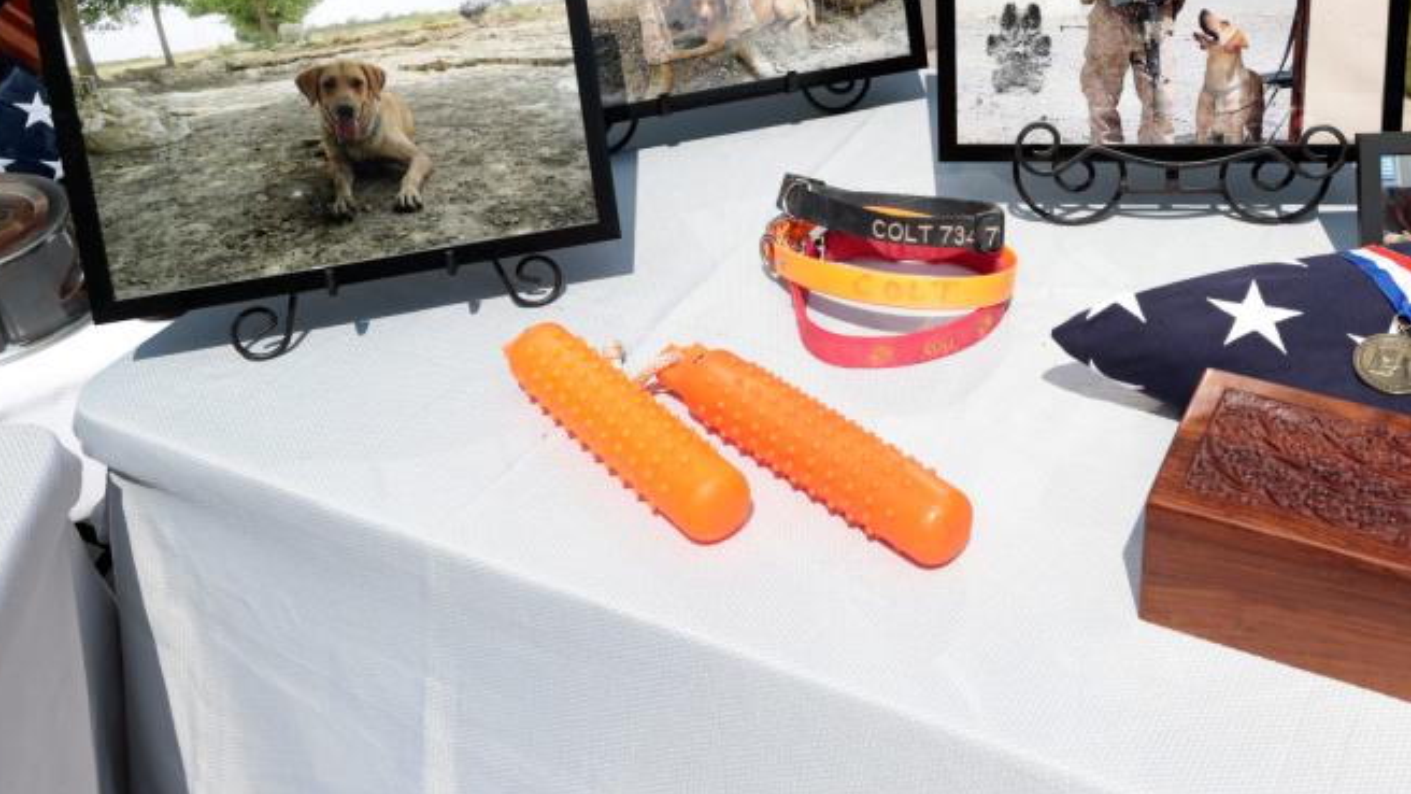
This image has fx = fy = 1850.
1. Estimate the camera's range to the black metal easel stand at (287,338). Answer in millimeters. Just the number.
1361
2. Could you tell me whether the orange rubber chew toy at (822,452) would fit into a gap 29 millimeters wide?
nope
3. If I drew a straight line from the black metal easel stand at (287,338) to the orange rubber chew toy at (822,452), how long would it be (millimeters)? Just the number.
441
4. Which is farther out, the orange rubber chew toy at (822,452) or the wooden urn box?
orange rubber chew toy
